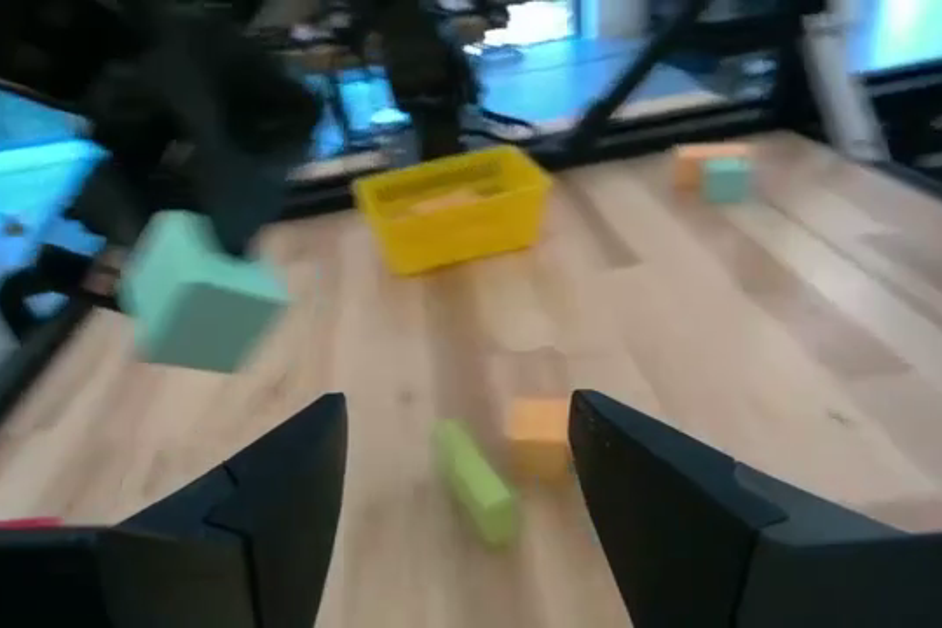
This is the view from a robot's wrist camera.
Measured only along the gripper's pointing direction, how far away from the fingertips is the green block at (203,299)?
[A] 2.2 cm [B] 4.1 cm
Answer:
[B]
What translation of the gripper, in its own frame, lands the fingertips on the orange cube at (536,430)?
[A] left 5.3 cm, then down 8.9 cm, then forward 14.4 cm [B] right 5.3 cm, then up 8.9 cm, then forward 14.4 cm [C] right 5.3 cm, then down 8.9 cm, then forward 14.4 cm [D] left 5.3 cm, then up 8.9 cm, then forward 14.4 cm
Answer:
[C]
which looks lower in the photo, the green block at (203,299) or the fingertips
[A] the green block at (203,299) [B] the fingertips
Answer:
[B]
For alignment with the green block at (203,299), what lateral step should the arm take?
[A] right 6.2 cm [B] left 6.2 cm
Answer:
[B]
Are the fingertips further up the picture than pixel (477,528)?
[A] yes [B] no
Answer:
[A]
